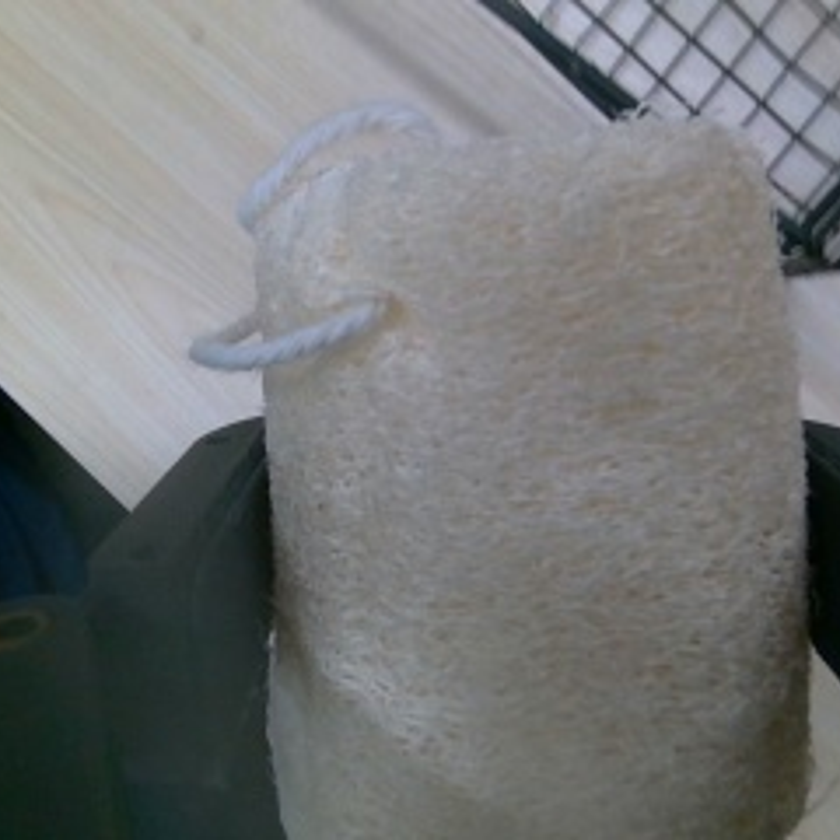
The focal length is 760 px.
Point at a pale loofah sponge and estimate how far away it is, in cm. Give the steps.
Pixel: (540, 663)
Edges: (274, 493), (802, 477)
Span in pixels = sqrt((802 - 274)**2 + (493 - 477)**2) = 528 px
Real span ~ 5.4 cm
Depth = focal length * real span / span in pixels = 760 * 5.4 / 528 = 7.8 cm
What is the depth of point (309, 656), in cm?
7.9
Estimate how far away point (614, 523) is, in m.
0.071
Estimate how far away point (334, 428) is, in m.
0.075
